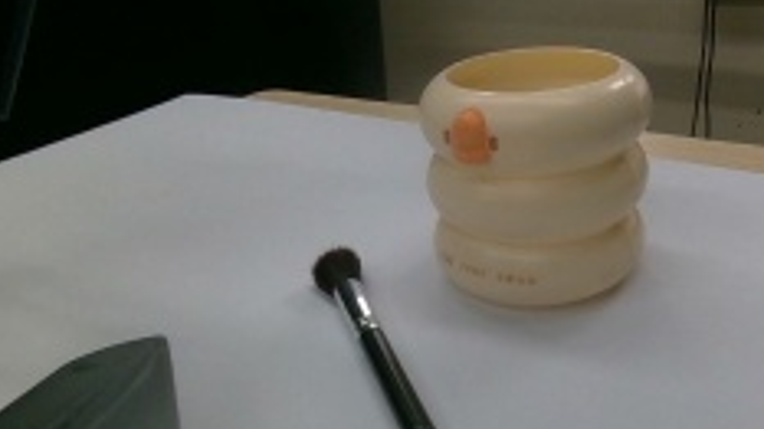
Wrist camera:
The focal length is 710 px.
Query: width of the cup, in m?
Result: 0.096
